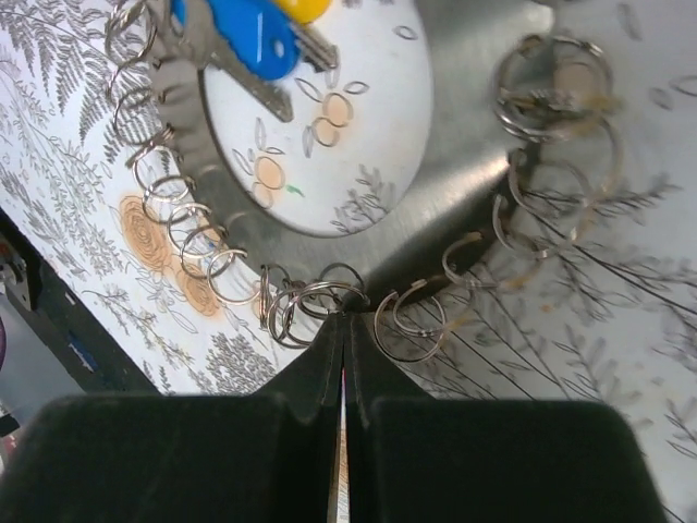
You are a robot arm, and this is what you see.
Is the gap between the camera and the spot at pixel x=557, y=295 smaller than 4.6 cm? No.
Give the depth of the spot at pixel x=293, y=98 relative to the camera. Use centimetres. Approximately 13.0 cm.
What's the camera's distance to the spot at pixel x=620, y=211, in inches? Approximately 3.7 in.
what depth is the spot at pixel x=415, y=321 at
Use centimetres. Approximately 13.6 cm.
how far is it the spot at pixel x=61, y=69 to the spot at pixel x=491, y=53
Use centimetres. Approximately 19.8 cm.
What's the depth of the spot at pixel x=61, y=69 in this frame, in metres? Approximately 0.196 m.
